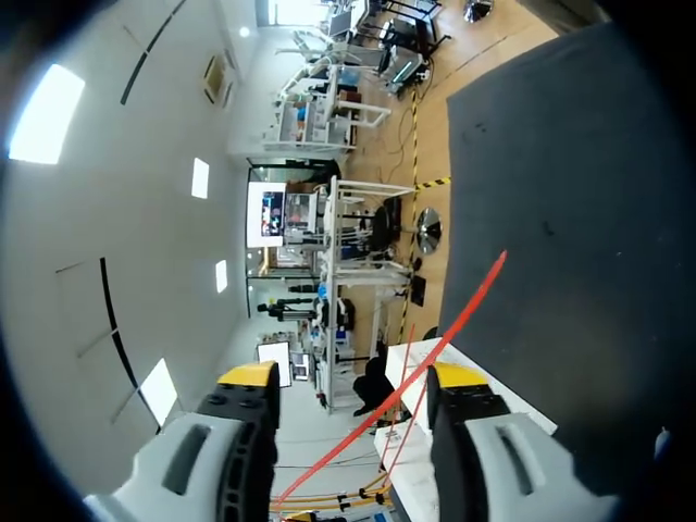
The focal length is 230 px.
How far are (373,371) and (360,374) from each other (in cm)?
158.6

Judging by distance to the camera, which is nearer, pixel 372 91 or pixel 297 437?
pixel 297 437

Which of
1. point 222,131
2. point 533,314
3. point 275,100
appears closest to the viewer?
point 533,314

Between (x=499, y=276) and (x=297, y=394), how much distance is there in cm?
366.8

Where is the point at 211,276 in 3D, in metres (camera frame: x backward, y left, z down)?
(-3.672, 2.640, 0.195)

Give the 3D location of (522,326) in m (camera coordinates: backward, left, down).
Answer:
(-0.222, -0.210, 0.075)

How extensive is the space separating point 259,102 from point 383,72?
3.130m

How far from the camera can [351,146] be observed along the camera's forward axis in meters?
3.849

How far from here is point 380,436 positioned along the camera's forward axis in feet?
1.240

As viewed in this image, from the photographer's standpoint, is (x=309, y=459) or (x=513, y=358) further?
(x=309, y=459)

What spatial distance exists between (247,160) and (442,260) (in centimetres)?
485.1

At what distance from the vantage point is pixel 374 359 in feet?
6.299

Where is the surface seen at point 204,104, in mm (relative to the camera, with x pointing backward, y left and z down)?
(-2247, 2236, -2424)

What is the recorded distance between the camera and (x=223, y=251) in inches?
167.84

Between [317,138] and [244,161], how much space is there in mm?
1883

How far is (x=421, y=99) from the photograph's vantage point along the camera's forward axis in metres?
1.657

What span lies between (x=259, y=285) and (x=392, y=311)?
4.244 m

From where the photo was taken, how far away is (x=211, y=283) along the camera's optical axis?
3650 millimetres

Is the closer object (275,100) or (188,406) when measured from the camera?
(188,406)

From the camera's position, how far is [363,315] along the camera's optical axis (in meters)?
3.440

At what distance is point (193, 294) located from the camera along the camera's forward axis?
9.527 ft

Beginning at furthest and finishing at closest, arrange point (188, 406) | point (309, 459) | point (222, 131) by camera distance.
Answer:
1. point (222, 131)
2. point (188, 406)
3. point (309, 459)

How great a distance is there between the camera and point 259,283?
5.565 metres
